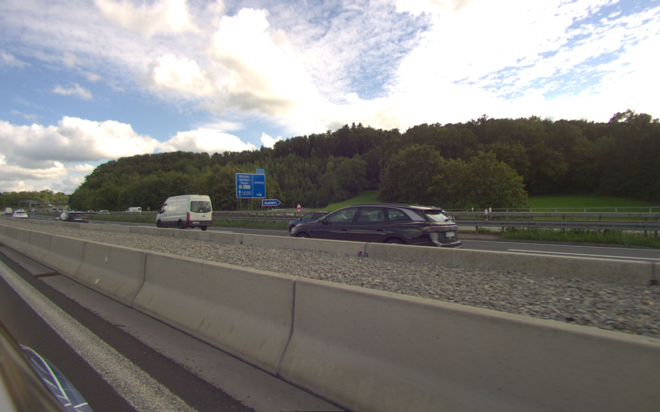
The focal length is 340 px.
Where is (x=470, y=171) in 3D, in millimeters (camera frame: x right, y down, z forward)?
(17621, -3933, 41414)

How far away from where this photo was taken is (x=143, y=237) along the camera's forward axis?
33.0 feet

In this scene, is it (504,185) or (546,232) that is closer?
(546,232)

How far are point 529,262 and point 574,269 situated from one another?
44cm

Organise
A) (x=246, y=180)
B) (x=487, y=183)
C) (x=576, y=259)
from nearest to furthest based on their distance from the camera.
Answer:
(x=576, y=259)
(x=487, y=183)
(x=246, y=180)

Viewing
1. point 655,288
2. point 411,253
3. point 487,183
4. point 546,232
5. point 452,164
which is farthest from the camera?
point 452,164

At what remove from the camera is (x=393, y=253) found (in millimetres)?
5354

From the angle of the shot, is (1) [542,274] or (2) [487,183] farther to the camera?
(2) [487,183]

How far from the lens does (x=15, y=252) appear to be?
43.2 feet

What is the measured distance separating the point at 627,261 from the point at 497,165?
39.0 meters

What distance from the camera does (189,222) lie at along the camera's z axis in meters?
23.5

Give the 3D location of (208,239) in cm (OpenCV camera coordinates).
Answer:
(-303, 88, 890)

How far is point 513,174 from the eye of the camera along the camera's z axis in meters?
37.2

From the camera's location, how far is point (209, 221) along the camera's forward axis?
2240 cm

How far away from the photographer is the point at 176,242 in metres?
8.63

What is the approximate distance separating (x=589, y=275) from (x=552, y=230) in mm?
2632

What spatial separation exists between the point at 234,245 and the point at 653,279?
667cm

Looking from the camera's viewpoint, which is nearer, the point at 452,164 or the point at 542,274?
the point at 542,274

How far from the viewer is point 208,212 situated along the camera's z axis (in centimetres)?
2247

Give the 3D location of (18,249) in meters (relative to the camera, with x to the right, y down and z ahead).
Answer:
(-11.72, 1.65, 13.10)

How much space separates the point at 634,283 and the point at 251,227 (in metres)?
29.5

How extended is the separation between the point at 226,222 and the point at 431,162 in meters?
27.8

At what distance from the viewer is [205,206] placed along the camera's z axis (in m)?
22.4
